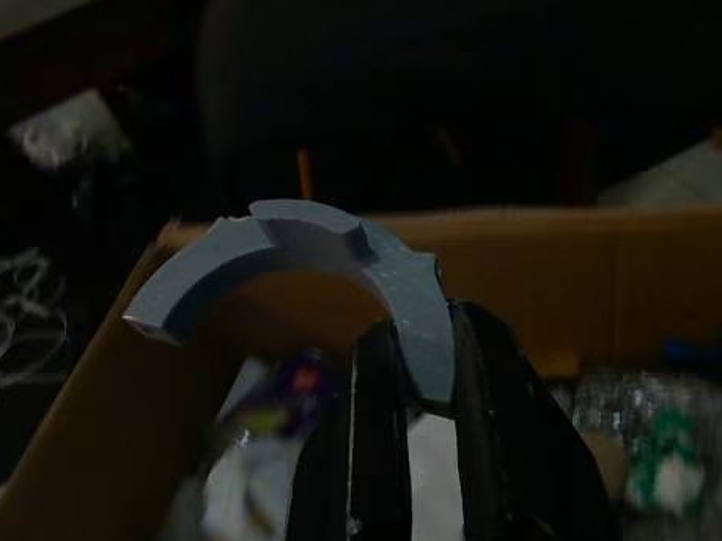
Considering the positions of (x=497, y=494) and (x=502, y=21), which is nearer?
(x=497, y=494)

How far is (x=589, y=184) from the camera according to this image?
49.2 centimetres

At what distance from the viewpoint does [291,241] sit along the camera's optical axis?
0.348 feet

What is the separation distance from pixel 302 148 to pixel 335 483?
466 millimetres

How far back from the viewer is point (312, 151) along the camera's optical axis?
0.519 meters

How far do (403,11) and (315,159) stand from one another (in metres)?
0.135

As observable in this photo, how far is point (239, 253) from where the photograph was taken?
0.103 m

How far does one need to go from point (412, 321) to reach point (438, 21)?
1.399 ft

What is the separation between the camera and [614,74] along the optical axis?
45.8 centimetres

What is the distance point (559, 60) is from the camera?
0.462 meters

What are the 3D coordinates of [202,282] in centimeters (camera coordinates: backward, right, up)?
(-10.2, -2.5, -0.2)

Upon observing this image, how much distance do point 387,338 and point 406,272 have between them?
1.5 centimetres

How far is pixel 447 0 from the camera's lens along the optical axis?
0.465 metres

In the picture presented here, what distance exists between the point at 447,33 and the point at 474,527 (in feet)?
1.502

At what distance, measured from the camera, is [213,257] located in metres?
0.103

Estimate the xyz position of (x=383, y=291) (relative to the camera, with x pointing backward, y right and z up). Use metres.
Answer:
(-0.101, 0.003, -0.003)

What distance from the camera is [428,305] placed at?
0.328ft

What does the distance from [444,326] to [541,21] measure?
426mm

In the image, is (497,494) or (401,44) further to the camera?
(401,44)

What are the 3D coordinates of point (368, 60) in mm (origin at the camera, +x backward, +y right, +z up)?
(-491, 6, 164)
